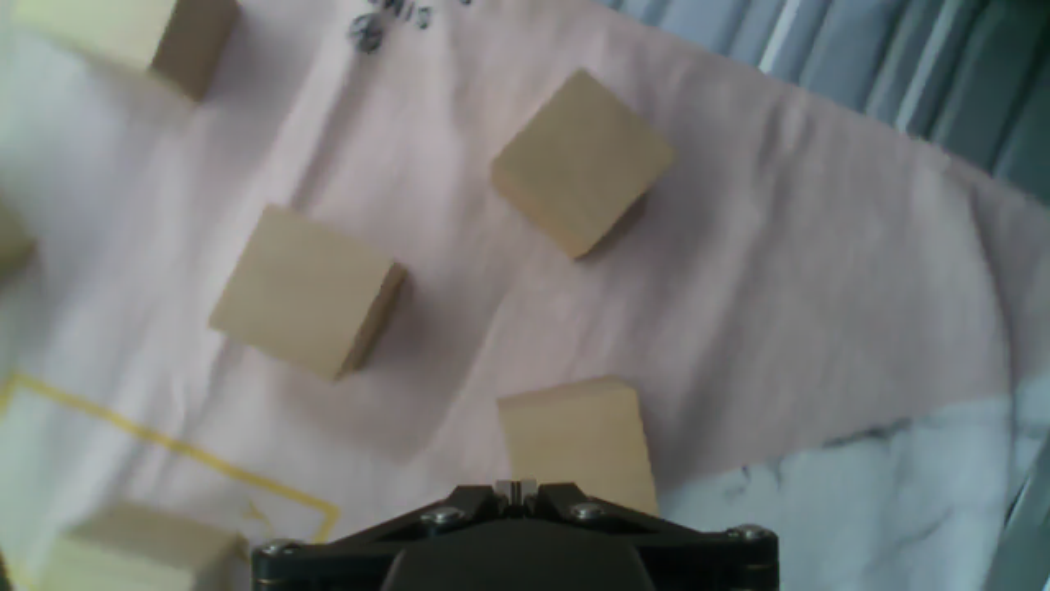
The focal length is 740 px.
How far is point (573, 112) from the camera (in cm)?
32.3
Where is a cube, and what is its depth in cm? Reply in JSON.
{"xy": [575, 435], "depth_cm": 32.0}
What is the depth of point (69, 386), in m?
0.360
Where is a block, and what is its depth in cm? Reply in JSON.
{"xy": [581, 163], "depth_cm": 32.2}
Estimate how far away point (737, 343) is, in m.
0.385
